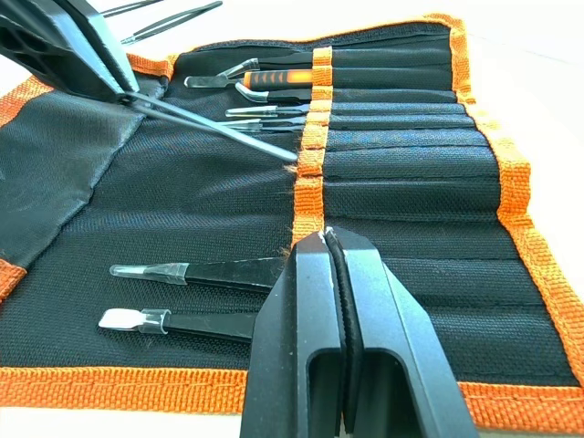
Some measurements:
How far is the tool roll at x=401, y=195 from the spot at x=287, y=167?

roughly 4.2 centimetres

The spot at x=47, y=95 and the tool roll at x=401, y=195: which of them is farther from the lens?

the spot at x=47, y=95

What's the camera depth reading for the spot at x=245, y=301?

roughly 10.8 centimetres

